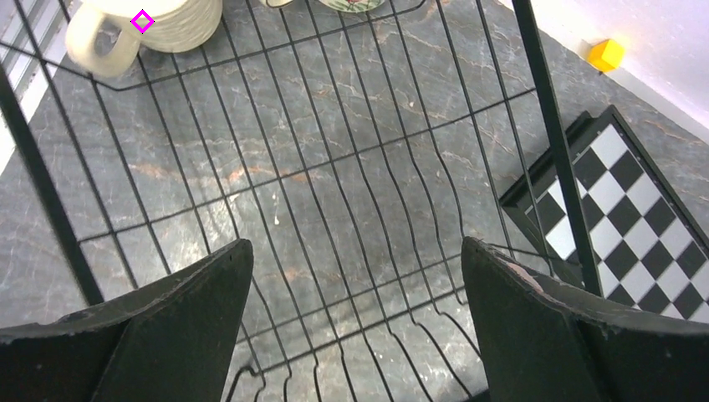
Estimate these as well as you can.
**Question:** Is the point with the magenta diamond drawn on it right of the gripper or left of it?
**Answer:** left

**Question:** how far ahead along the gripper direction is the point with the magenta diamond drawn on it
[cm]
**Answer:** 16.6 centimeters

